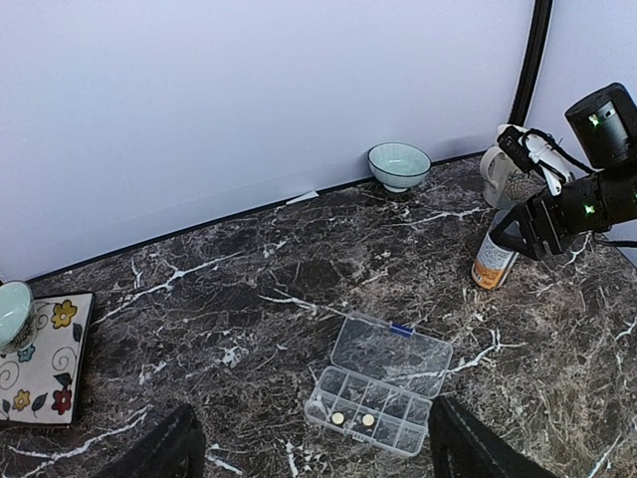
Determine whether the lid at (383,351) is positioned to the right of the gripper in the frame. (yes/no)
Yes

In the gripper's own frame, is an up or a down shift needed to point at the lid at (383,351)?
Down

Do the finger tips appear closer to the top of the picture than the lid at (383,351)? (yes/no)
No

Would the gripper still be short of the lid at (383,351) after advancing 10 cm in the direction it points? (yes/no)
Yes

